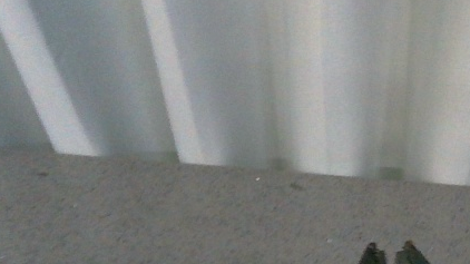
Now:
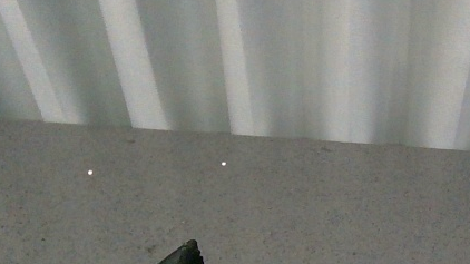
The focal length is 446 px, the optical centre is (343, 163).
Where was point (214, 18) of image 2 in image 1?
[141, 13]
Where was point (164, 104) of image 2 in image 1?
[87, 124]
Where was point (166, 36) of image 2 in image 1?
[80, 37]
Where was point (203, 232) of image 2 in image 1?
out of view
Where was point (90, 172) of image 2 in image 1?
out of view
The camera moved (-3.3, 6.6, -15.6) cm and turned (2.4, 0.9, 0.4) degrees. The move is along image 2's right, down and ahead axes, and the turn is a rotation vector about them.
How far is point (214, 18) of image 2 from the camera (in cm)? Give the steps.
Same point in image 1: (141, 13)
Lens distortion: small
With the camera's turn undone = (141, 13) rotated by (-2.4, -0.9, -0.4) degrees = (134, 34)
Disparity in x = 134 - 214 = -80 px
Pixels from centre = 134 - 343 = -209 px
Depth = (focal length × move right - pixels from centre × move ahead) / disparity = (446 × (-3.3) - (-209) × (-15.6)) / (-80) = (-1471.8 - 3260.4) / (-80) = -4732.2 / (-80) = 59.2 cm
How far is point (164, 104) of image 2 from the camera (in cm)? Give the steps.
Same point in image 1: (87, 124)
Lens distortion: small
With the camera's turn undone = (87, 124) rotated by (-2.4, -0.9, -0.4) degrees = (78, 144)
Disparity in x = 78 - 164 = -86 px
Pixels from centre = 78 - 343 = -265 px
Depth = (focal length × move right - pixels from centre × move ahead) / disparity = (446 × (-3.3) - (-265) × (-15.6)) / (-86) = (-1471.8 - 4134) / (-86) = -5605.8 / (-86) = 65.2 cm
